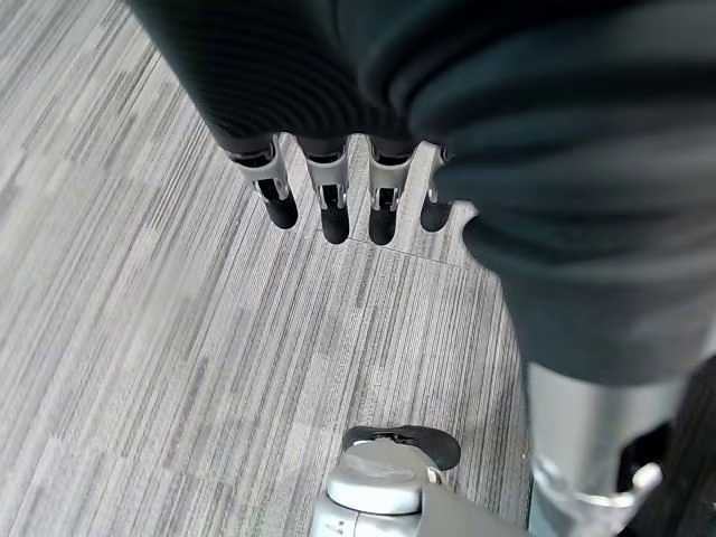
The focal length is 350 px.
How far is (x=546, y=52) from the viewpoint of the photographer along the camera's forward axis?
45mm

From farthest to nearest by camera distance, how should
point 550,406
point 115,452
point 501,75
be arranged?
point 115,452
point 550,406
point 501,75

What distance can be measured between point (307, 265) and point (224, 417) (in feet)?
0.891

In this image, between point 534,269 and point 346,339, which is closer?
point 534,269

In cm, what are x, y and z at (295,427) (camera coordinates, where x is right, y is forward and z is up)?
(-10.7, 53.7, -21.3)

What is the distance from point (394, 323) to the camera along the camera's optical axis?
57.5 cm

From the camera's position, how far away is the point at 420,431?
1.701 ft

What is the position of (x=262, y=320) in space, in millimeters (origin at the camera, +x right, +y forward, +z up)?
(-170, 573, -51)

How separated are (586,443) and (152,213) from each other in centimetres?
69.8

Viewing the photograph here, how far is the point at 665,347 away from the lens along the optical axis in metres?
0.062

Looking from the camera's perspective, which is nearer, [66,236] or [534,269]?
[534,269]

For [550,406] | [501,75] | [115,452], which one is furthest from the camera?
[115,452]

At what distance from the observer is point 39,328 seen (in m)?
0.558

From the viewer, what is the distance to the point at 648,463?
7.8cm

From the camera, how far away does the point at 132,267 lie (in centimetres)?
58.6

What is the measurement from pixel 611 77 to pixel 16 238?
0.835 m

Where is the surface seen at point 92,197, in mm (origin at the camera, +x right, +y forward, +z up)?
(-480, 613, 162)

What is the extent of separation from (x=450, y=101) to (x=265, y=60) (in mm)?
38

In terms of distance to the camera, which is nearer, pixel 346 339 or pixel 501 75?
pixel 501 75

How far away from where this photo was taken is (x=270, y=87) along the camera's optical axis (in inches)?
2.99

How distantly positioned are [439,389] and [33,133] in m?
0.859

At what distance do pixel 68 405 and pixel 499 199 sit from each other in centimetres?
69.8

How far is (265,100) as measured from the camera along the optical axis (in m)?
0.081
